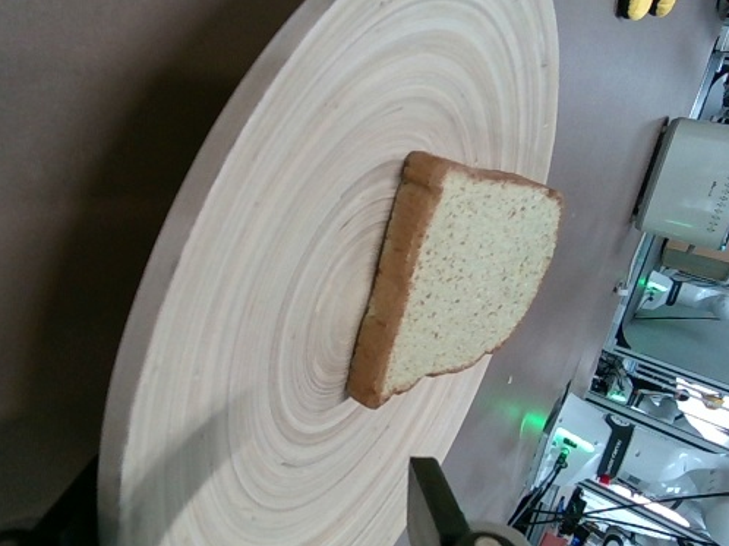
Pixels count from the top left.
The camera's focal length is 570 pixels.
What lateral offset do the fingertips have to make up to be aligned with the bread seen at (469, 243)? right: 87 mm
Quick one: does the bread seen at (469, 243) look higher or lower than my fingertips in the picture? higher
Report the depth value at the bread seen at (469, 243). approx. 264 mm
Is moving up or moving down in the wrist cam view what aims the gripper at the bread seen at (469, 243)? up
